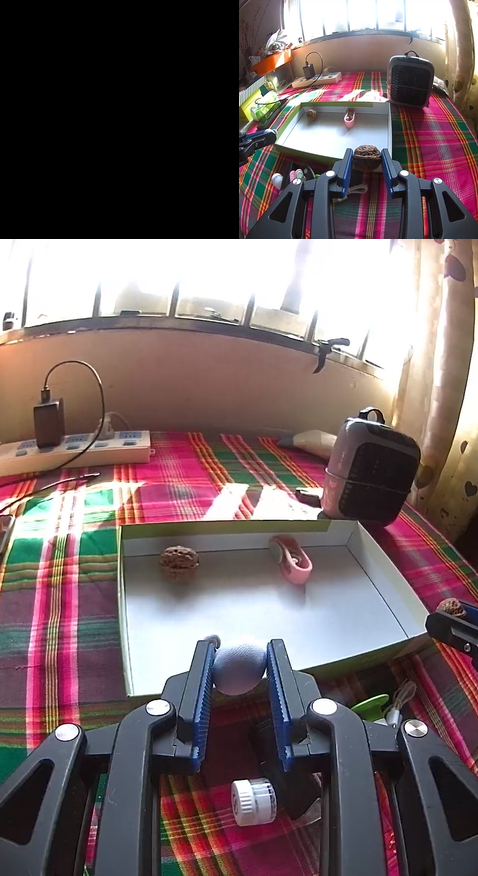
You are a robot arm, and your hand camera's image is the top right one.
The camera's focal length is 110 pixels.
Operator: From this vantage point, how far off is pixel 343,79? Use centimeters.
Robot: 47.4 cm
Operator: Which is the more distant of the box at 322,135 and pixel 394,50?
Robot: pixel 394,50
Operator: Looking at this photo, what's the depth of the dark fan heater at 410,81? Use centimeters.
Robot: 23.2 cm
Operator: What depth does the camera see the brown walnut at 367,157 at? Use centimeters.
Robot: 10.4 cm
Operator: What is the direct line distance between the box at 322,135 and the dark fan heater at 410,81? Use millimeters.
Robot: 235 mm
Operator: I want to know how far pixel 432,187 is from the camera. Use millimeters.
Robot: 55 mm
